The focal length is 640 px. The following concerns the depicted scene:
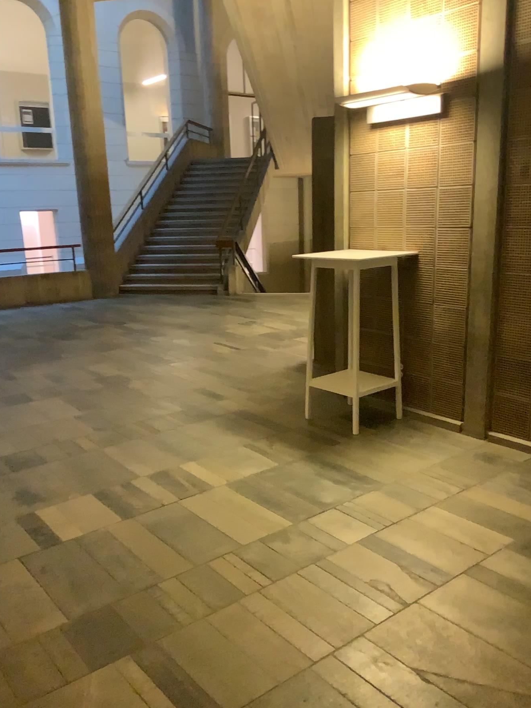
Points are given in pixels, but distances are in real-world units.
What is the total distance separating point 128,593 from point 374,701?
105 centimetres

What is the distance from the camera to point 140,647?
2.24 m

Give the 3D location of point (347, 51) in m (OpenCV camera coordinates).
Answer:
(0.59, -2.19, 4.58)

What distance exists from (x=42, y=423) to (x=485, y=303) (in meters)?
3.14

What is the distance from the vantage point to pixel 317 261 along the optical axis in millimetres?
4263

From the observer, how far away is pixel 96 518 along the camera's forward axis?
3.17 m

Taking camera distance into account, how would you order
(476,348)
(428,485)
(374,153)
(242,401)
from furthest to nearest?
(242,401), (374,153), (476,348), (428,485)

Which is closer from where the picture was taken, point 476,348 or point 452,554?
point 452,554

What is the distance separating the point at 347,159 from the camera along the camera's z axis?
4608 mm

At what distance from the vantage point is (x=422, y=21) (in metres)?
3.93

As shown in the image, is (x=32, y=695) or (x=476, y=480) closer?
(x=32, y=695)

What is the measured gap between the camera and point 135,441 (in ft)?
13.8

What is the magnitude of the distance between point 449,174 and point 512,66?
686mm

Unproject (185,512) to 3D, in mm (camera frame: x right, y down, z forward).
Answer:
(-402, 802, 3216)

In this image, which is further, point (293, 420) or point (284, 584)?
point (293, 420)

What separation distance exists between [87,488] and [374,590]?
5.72 feet

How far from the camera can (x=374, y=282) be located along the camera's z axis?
4488 millimetres

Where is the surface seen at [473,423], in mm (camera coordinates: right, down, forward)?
(1341, 445, 4112)

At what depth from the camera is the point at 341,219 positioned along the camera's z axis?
4.81m

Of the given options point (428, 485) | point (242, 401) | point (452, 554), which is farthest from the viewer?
point (242, 401)

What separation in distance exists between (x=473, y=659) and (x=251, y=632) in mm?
762

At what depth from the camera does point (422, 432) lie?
13.9 feet

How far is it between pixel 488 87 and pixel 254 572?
2.97m
